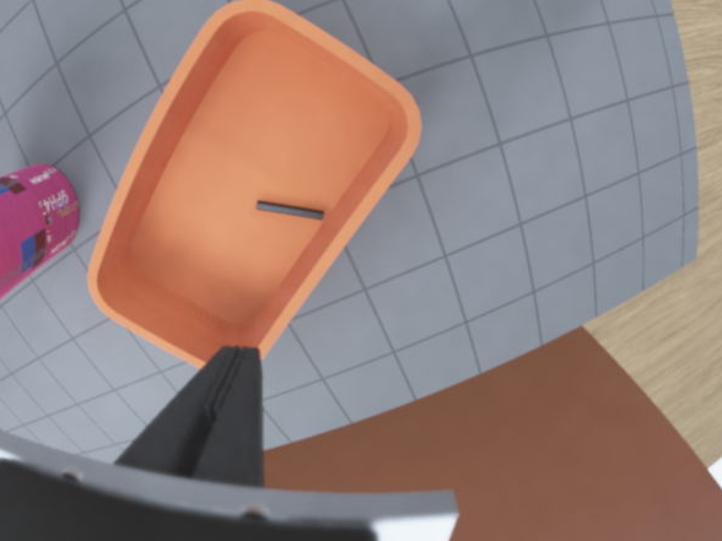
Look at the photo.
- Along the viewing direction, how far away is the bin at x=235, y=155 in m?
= 0.213
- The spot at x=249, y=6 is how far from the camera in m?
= 0.138
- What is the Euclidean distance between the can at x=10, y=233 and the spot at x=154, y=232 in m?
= 0.097
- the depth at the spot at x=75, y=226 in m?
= 0.209
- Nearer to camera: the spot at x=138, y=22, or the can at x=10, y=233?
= can at x=10, y=233
